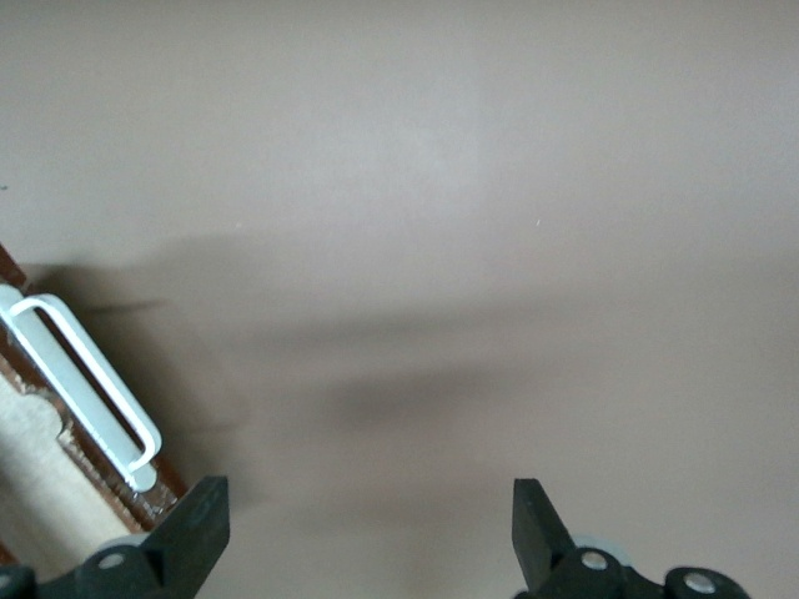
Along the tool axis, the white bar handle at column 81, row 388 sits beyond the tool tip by 0.293 m.
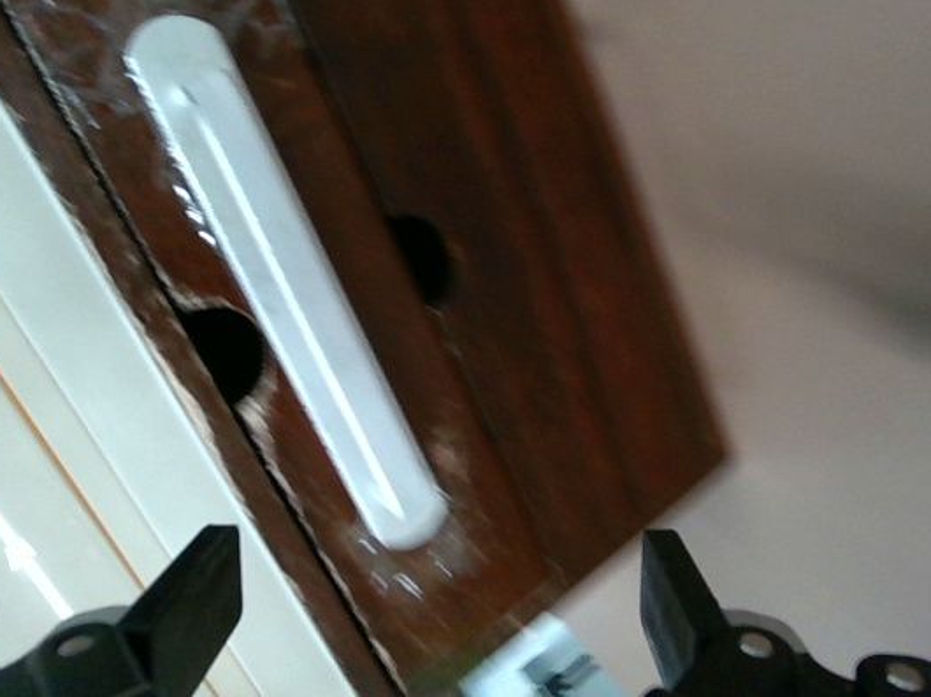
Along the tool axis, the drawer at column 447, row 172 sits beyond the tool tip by 0.123 m.
